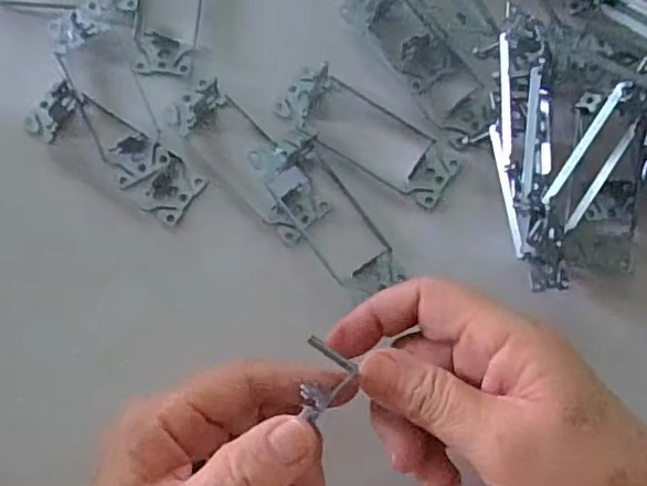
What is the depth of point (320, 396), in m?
0.256
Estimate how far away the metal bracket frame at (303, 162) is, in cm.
34.1
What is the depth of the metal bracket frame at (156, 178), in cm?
34.5
